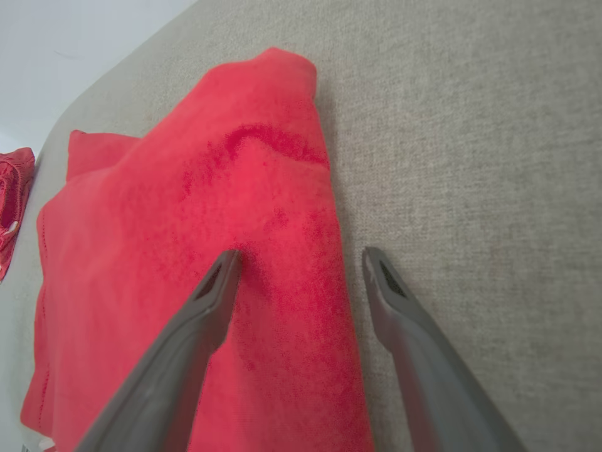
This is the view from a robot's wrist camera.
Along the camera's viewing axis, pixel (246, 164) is 12 centimetres out.
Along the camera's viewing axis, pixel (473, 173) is 9 centimetres out.
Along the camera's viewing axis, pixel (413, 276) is 9 centimetres out.
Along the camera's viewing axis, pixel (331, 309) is 10 centimetres out.
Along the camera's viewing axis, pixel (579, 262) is 7 centimetres out.
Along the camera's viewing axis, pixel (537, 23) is 10 centimetres out.
